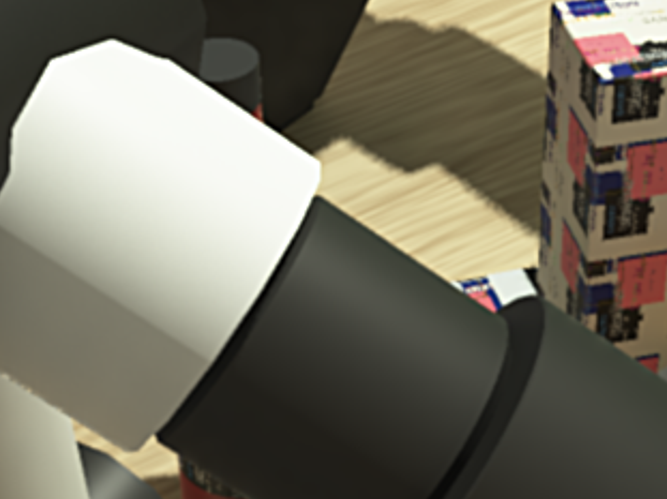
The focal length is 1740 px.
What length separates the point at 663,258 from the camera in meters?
0.744

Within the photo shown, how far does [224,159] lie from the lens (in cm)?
27.9

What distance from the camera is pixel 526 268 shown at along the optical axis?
35.29 inches

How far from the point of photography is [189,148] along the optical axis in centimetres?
27.6

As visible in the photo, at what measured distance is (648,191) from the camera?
2.362 feet

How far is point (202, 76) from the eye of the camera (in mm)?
617
